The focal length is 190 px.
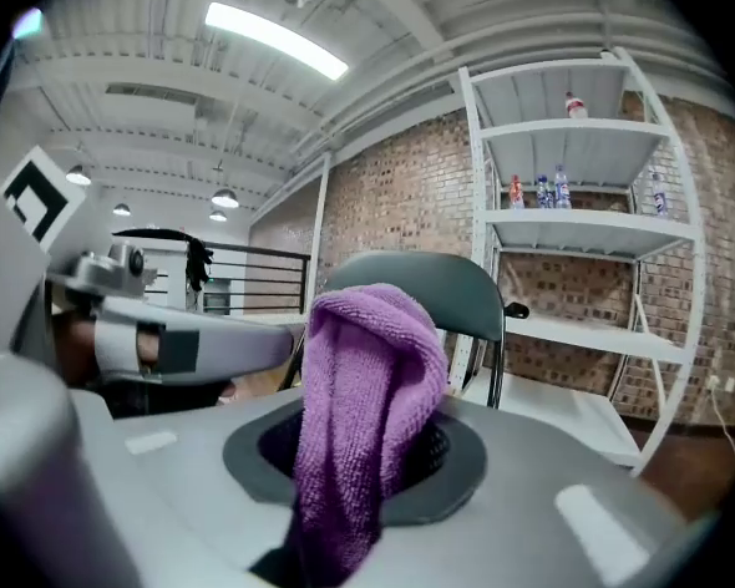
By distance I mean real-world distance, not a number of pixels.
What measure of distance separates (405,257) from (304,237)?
2.901 metres

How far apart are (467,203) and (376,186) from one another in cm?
105.6

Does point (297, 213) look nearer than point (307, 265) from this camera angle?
No

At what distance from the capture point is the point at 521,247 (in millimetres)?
1012

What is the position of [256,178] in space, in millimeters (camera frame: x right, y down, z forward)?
(-2703, -2820, 3740)

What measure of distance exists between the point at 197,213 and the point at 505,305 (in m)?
7.058

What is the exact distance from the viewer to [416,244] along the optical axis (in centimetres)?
160.6

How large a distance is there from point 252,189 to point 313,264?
4042 millimetres

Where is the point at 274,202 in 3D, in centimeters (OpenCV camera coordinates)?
(-230.1, -228.7, 411.5)

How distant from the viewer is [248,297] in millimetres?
2185

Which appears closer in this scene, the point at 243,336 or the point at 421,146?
the point at 243,336

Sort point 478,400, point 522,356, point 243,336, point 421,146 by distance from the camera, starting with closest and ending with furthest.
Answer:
1. point 243,336
2. point 478,400
3. point 522,356
4. point 421,146

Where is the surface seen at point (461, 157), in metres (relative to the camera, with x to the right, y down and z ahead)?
(0.794, -1.133, 1.279)

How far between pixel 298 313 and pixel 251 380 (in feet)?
5.477

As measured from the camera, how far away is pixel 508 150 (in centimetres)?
68.7

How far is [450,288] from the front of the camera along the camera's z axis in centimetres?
39.0

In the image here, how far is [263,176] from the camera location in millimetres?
3164

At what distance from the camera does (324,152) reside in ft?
7.771

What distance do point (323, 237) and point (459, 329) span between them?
2571 millimetres

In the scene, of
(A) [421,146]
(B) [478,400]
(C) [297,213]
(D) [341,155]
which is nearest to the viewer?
(B) [478,400]

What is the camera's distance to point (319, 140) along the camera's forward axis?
6.891 feet

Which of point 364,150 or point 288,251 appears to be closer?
point 364,150

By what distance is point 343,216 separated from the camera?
7.586 feet
